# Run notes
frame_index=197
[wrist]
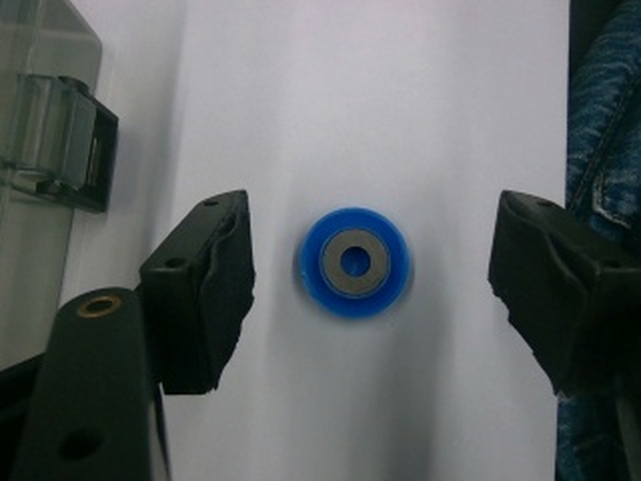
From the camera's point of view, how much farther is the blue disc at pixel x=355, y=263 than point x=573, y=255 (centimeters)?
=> ~4.5 cm
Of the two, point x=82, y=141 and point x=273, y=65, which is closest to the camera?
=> Point x=82, y=141
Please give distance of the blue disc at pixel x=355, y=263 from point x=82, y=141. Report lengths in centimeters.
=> ~7.2 cm
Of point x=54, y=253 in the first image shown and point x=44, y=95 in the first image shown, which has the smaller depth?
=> Point x=44, y=95 in the first image shown
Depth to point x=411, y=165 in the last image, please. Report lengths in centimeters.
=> ~12.8 cm
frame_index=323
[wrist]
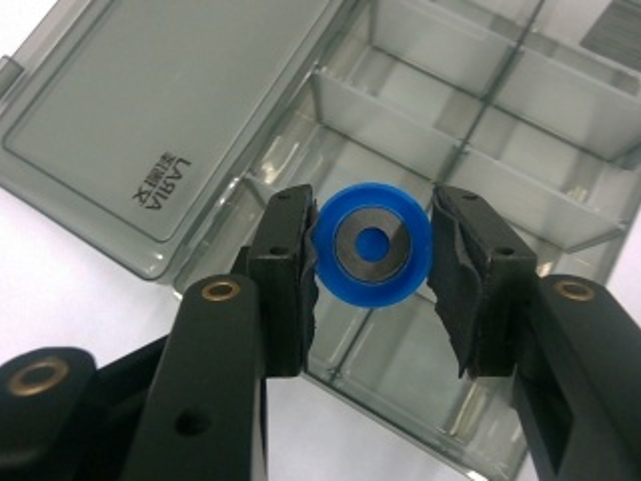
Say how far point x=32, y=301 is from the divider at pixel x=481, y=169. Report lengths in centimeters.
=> ~19.9 cm
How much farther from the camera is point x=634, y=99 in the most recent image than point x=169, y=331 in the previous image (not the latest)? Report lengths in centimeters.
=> 8.1 cm
